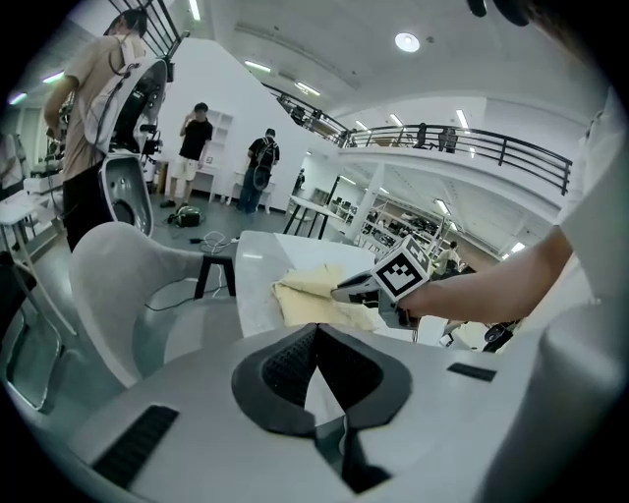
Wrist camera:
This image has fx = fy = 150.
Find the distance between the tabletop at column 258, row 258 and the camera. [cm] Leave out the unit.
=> 45.0
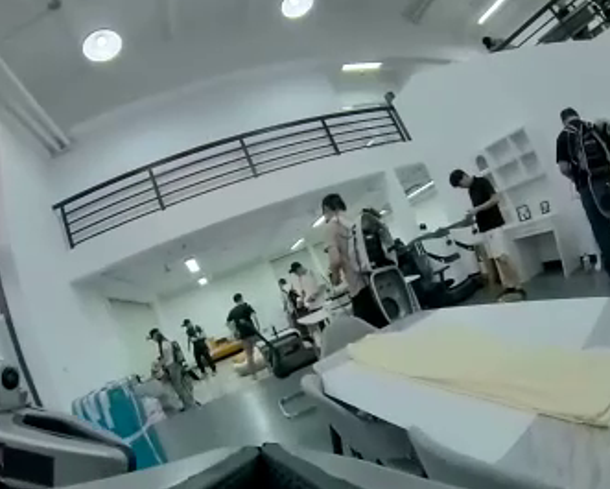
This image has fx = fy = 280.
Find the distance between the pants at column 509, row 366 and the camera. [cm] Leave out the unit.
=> 54.0
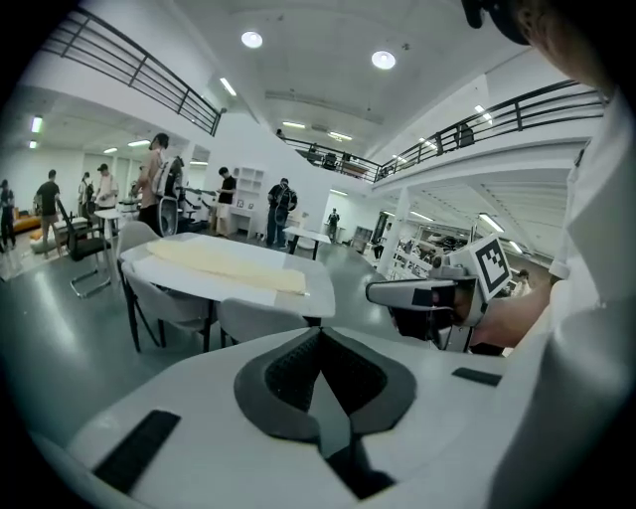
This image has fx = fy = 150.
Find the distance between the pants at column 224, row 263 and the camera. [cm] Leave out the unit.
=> 72.2
